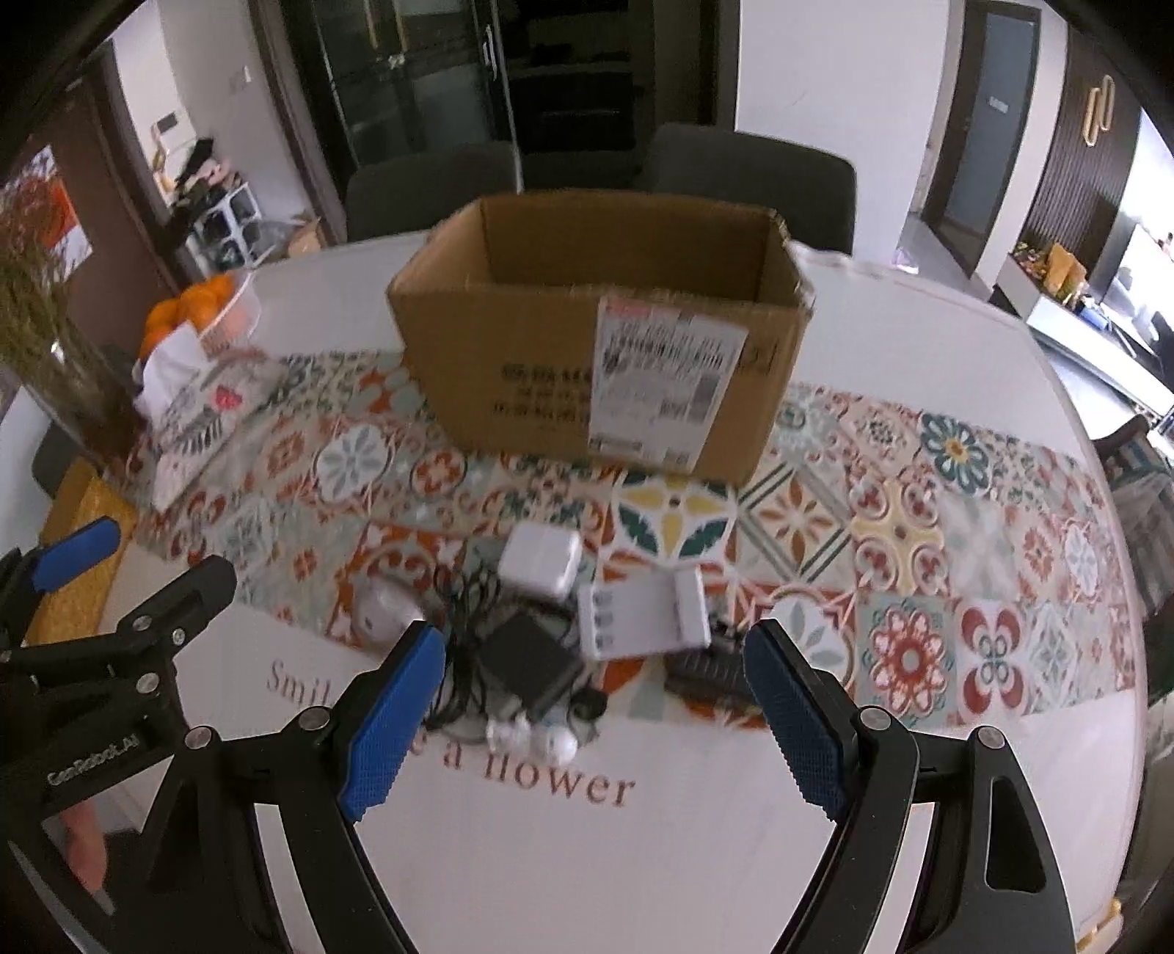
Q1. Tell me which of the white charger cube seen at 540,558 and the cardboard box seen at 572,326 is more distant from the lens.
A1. the white charger cube

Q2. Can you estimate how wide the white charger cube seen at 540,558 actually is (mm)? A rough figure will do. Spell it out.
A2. forty-eight millimetres

